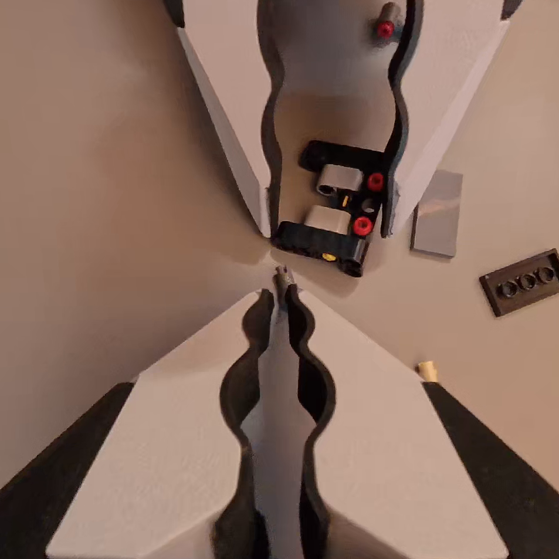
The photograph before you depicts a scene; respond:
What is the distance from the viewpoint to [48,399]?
0.143 m

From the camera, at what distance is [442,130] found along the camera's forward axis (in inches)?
5.25

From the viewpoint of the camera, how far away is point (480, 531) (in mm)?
63

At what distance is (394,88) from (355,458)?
0.095 metres

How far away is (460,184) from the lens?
0.590 ft

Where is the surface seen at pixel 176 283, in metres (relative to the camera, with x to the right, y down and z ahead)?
(-0.034, 0.002, 0.159)

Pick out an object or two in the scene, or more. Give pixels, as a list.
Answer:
- pin [284,280]

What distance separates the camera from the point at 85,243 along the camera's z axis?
0.158m

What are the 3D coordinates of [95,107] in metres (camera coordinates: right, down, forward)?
(-0.063, -0.057, 0.171)

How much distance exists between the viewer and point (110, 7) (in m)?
0.182

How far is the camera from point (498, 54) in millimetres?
200

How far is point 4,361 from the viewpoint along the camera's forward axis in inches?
5.69
